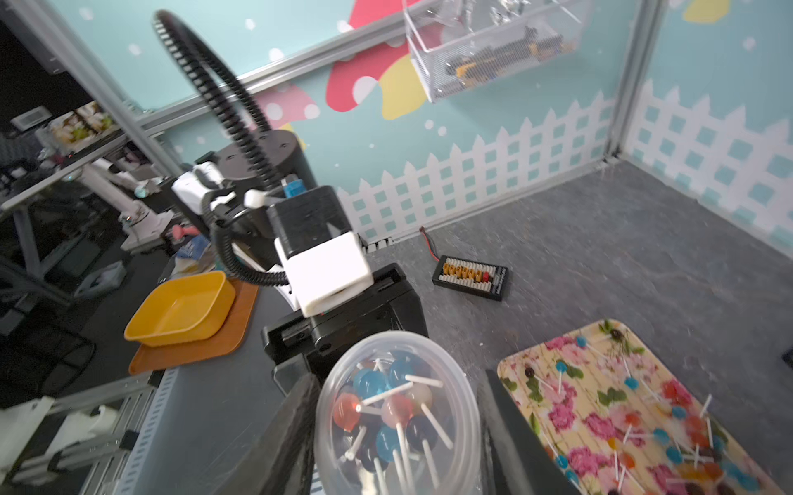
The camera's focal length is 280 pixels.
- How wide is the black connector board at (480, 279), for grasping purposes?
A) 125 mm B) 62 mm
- B)
